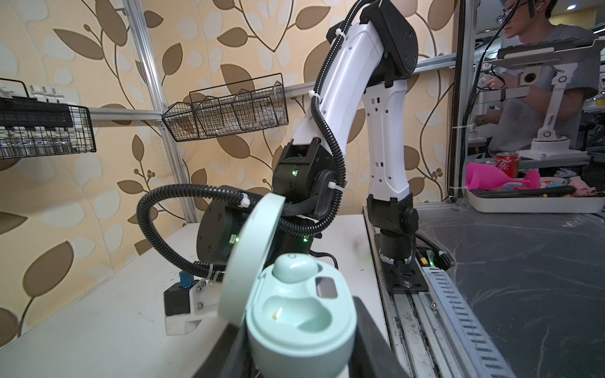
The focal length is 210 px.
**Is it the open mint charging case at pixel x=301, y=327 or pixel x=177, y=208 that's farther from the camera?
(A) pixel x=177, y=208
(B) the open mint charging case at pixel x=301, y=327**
A

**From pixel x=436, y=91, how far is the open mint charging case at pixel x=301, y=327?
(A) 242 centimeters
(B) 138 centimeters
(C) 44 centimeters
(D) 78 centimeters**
D

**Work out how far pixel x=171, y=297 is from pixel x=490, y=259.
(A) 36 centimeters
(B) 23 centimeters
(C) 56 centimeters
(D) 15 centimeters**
C

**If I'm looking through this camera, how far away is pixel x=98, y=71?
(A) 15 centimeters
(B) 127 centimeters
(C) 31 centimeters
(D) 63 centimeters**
D

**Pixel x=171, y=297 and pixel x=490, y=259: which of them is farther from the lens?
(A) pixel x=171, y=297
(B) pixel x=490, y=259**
B

